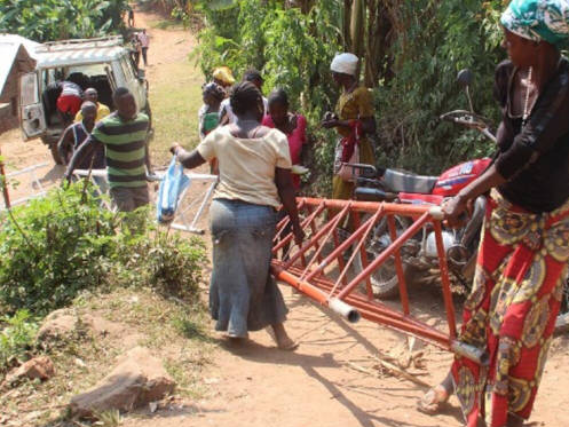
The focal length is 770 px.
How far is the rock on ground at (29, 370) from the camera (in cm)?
415.2
